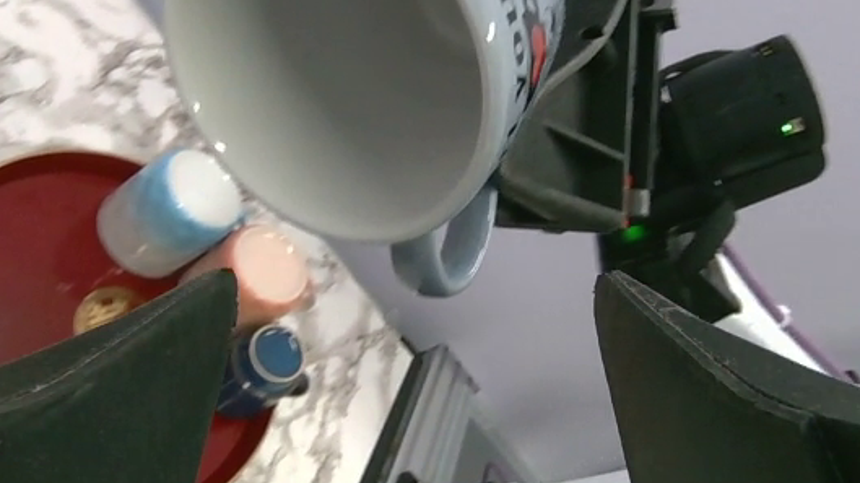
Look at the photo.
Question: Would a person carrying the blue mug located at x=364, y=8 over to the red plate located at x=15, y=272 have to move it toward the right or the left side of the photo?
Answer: Left

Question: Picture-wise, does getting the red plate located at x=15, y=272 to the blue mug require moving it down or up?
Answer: Up

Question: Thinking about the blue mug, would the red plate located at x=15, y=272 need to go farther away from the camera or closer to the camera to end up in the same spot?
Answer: Closer

